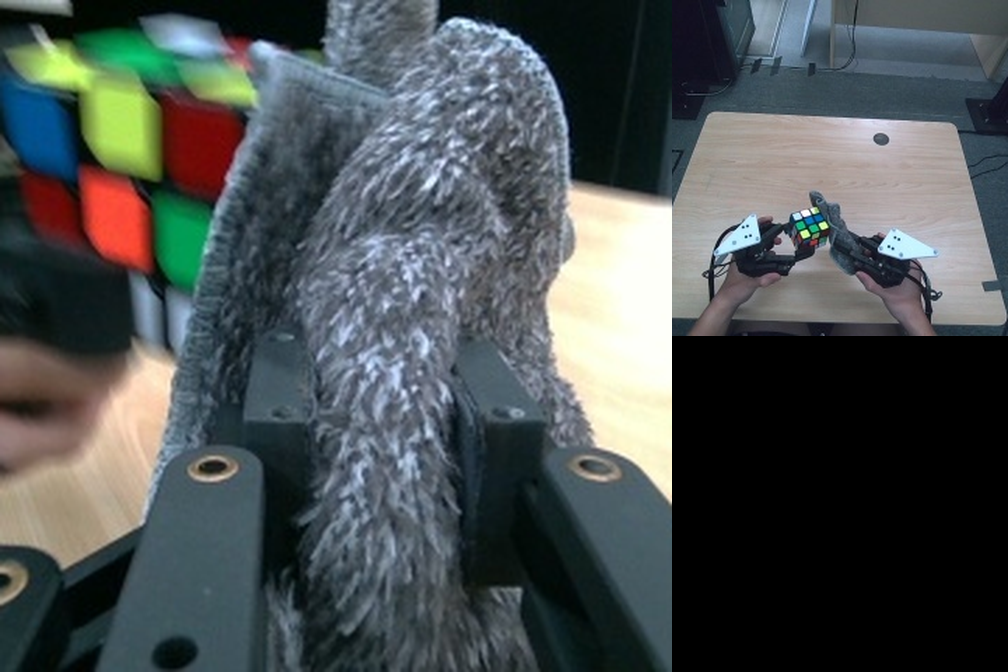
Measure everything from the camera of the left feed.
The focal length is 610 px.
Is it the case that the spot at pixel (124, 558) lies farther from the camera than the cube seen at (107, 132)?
no
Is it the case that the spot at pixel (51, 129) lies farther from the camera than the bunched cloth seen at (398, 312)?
yes
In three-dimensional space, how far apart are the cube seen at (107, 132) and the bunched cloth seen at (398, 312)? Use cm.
It's about 6.1cm.
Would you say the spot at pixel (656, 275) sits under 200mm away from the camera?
no
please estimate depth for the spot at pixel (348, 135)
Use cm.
Approximately 10.0cm.
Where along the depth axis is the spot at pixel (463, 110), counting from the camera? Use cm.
It's about 9.7cm away.
